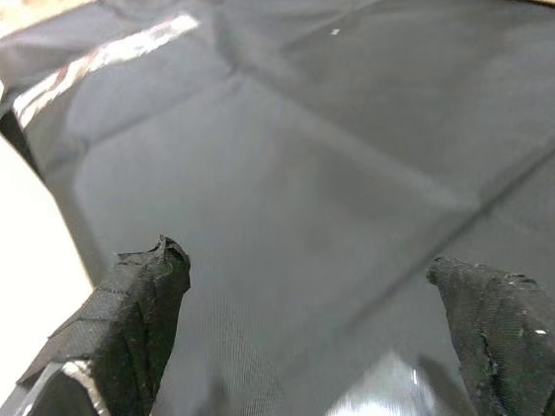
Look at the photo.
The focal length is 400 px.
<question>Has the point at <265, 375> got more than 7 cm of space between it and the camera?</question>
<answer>Yes</answer>
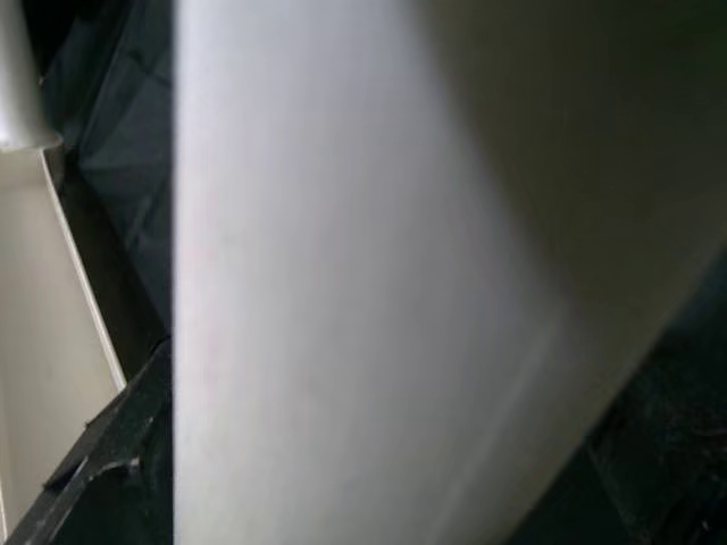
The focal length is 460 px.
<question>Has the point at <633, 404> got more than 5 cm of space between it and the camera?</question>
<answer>Yes</answer>
